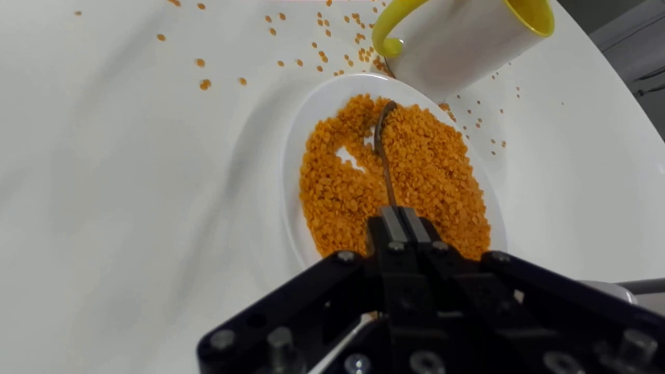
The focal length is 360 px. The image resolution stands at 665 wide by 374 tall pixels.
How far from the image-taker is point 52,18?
0.165 meters

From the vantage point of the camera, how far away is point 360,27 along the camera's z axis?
290 mm

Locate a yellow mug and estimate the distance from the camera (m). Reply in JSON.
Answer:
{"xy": [457, 47], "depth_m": 0.250}

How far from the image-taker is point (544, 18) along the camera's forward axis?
0.259m

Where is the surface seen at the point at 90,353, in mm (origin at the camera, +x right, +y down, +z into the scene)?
(-88, 62, 133)

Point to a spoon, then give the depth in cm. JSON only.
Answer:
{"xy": [382, 155], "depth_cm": 23.6}

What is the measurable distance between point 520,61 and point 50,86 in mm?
477

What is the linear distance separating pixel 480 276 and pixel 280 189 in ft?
0.352

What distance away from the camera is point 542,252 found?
32.1cm

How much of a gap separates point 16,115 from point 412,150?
215mm

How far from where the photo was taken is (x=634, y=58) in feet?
5.969

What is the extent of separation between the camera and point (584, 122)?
0.491 metres

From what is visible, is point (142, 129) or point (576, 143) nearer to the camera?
point (142, 129)

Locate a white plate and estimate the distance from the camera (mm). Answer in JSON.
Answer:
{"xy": [295, 182], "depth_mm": 194}

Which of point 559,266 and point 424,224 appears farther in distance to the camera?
point 559,266

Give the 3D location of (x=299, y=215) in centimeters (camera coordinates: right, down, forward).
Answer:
(-1.5, 1.6, 19.0)

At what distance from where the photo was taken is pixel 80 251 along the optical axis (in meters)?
0.141

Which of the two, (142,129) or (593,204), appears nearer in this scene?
(142,129)

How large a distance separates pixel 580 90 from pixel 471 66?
1.273 feet

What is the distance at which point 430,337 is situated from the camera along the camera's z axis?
0.077 metres
